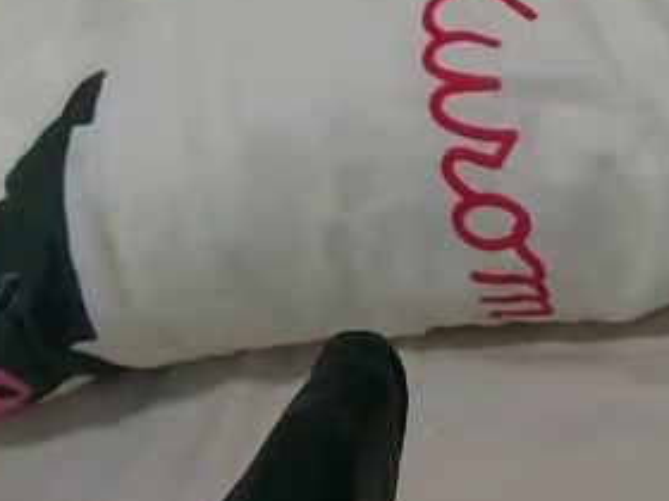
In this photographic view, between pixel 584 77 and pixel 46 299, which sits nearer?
pixel 584 77

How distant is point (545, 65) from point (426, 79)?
0.032m

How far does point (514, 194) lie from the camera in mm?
251

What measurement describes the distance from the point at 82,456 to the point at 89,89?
11.9 cm

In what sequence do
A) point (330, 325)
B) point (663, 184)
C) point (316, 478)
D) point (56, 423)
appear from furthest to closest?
point (56, 423), point (330, 325), point (663, 184), point (316, 478)

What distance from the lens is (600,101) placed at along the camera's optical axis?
248 millimetres

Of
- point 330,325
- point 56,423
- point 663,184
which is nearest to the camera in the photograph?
point 663,184

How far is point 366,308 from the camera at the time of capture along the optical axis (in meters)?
0.284

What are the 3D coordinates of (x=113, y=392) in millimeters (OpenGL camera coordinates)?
(-72, -47, -350)

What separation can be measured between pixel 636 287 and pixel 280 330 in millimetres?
106

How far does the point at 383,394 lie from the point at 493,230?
6.38 inches

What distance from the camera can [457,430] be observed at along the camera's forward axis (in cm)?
27.5

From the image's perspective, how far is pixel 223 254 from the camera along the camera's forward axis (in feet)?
0.922

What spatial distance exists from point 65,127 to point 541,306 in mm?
145

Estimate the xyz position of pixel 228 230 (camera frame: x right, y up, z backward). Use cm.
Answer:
(-2.8, 0.6, -27.7)

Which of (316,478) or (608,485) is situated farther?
(608,485)

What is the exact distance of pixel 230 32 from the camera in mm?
288

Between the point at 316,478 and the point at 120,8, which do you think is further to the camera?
the point at 120,8

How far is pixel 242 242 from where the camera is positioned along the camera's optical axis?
27.8cm

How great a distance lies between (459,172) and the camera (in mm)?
255

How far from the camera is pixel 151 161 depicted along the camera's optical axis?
0.280 meters

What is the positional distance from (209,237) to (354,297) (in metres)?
0.043

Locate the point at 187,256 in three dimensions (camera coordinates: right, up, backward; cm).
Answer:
(-4.0, -0.1, -28.3)
